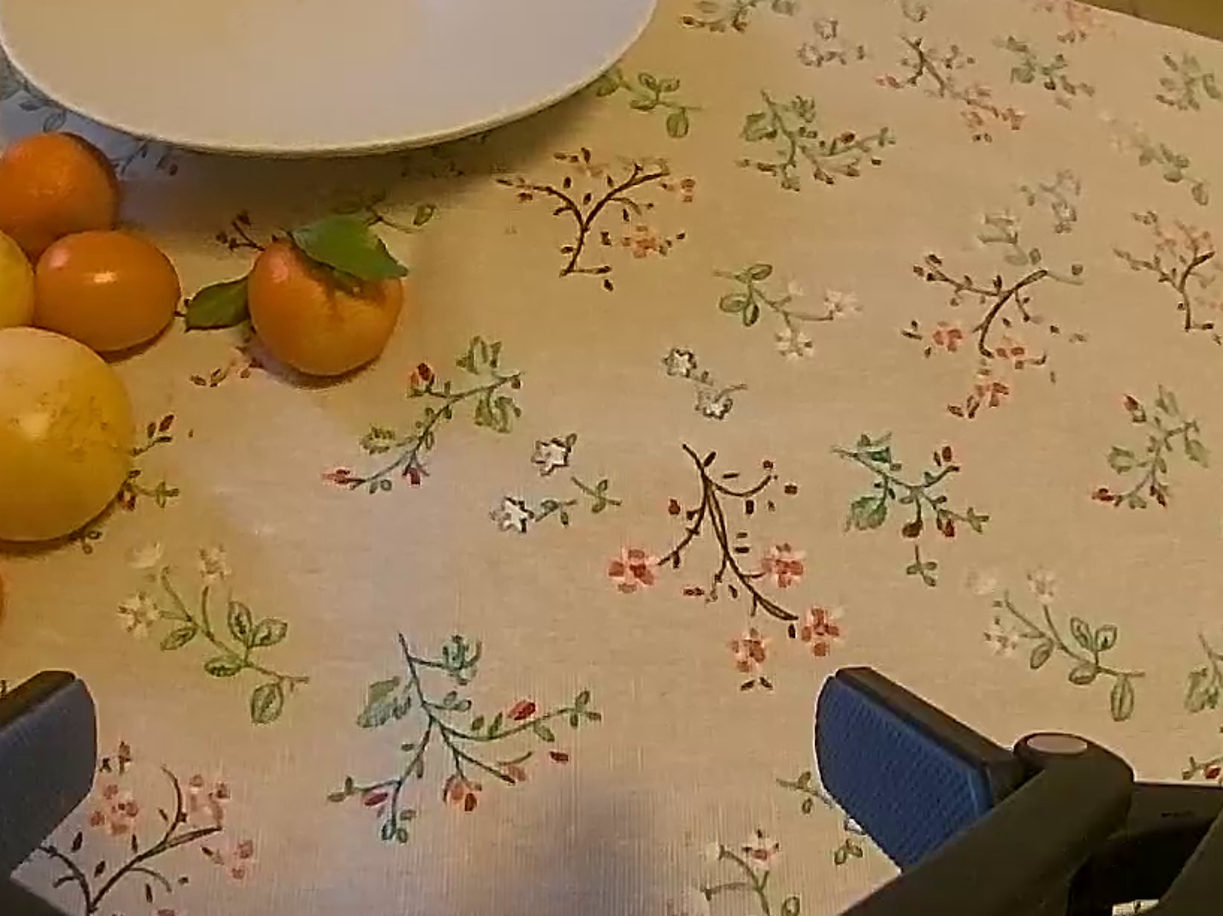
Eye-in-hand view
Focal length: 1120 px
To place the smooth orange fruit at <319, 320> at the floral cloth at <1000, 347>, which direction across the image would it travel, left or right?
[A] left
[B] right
B
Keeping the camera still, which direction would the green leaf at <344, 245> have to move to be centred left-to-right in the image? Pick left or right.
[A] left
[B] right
B
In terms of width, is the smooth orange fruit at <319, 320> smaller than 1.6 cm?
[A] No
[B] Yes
A
